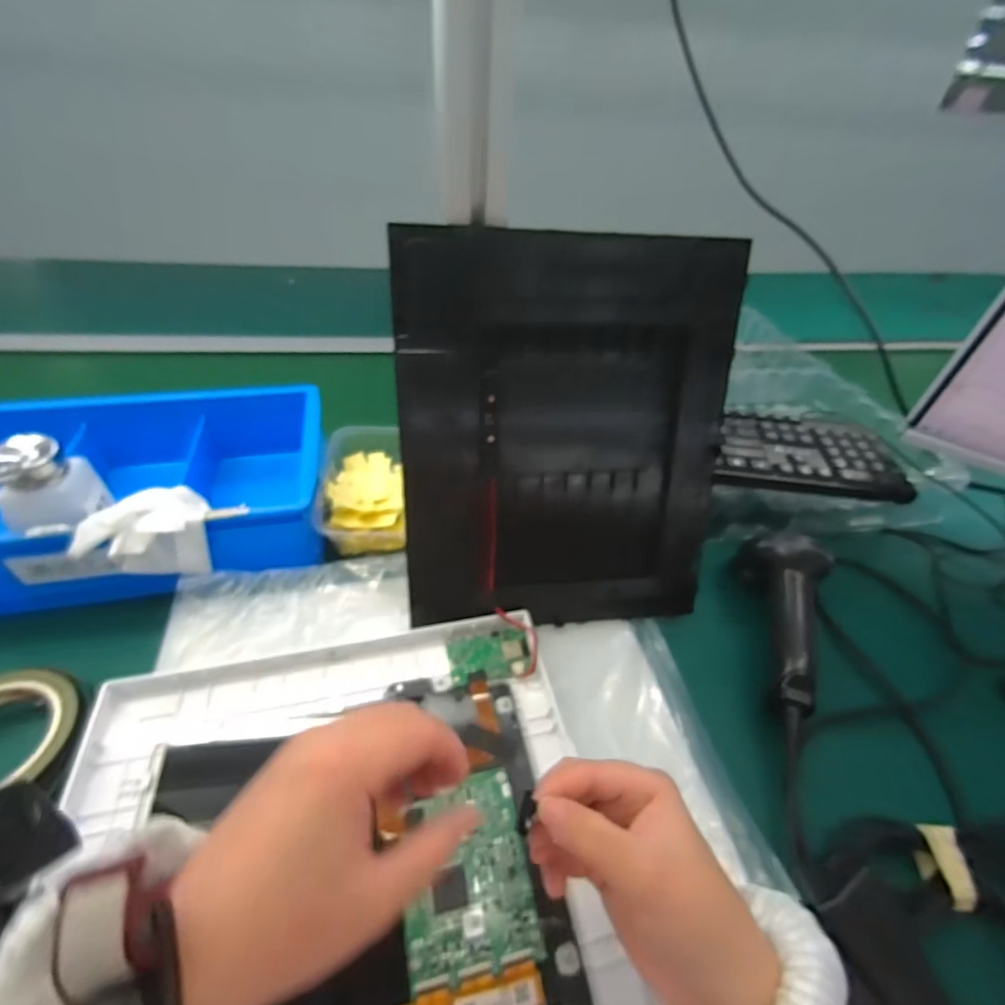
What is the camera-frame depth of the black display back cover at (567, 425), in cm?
36.7
